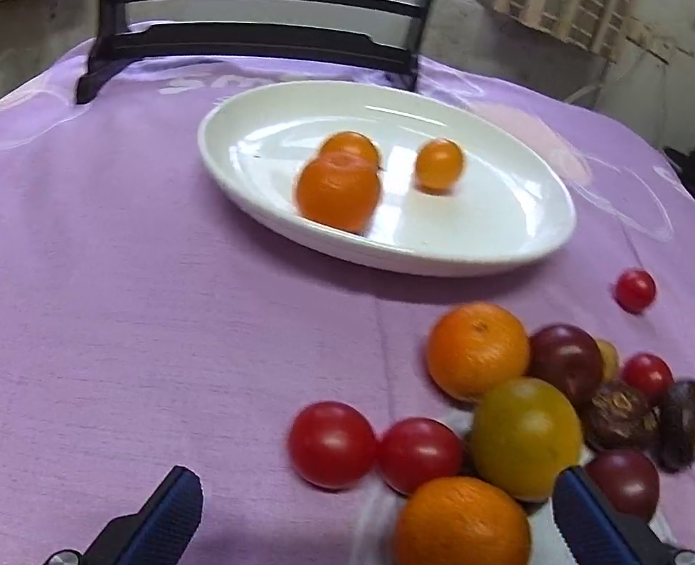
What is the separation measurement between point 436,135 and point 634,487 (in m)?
0.316

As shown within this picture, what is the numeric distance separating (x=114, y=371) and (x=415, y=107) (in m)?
0.329

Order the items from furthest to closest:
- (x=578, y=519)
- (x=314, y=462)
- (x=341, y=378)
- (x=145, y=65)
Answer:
1. (x=145, y=65)
2. (x=341, y=378)
3. (x=314, y=462)
4. (x=578, y=519)

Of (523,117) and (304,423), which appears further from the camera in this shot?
(523,117)

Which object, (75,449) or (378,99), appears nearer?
(75,449)

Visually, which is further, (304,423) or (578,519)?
(304,423)

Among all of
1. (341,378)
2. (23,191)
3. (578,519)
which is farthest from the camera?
(23,191)

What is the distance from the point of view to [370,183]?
0.730 ft

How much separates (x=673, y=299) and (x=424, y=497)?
11.46 inches

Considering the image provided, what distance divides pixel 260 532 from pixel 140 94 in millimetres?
406

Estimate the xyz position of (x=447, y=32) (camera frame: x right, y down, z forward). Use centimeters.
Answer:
(23.6, -64.2, 95.7)

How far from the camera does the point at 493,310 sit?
0.175 m

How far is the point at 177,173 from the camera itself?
0.883 ft

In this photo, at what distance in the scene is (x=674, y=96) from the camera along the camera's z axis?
98.1cm

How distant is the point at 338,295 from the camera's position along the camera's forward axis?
0.213 metres

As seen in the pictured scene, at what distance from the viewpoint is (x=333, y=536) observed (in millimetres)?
130

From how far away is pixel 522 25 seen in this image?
92.1cm

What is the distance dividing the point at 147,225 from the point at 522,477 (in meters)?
0.221

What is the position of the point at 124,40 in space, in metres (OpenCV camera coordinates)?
(-0.253, -0.286, 0.398)

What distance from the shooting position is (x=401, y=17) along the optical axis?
0.934 metres

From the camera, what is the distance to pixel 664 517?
14.5 cm

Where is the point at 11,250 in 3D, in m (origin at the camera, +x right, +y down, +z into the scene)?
(-0.193, -0.027, 0.198)

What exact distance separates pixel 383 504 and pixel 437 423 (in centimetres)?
3.5
